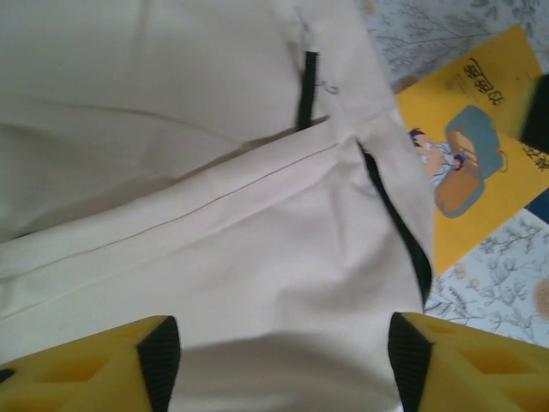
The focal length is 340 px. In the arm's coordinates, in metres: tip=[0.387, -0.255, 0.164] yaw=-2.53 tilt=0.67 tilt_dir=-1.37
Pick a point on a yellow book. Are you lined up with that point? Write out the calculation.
Yellow book: at (485, 175)
Spot straight below the gripper: (223, 291)
Gap right in the picture ≈ 0.226 m
Gap up in the picture ≈ 0.088 m
Picture right, in the arm's axes = (cos(yaw), sin(yaw)) = (cos(-2.53), sin(-2.53)) = (-0.819, -0.574)
Picture up, in the arm's axes = (-sin(yaw), cos(yaw)) = (0.574, -0.819)
Move = gap right × picture right + gap up × picture up = 0.226 × (-0.819, -0.574) + 0.088 × (0.574, -0.819) = (-0.135, -0.202) m
New position = tip + move = (0.387, -0.255) + (-0.135, -0.202) = (0.252, -0.457) m
Length of the move = √((-0.135)² + (-0.202)²) = 0.243 m
Lined up (within 0.02 m)? 0.243 ≥ 0.02, so no
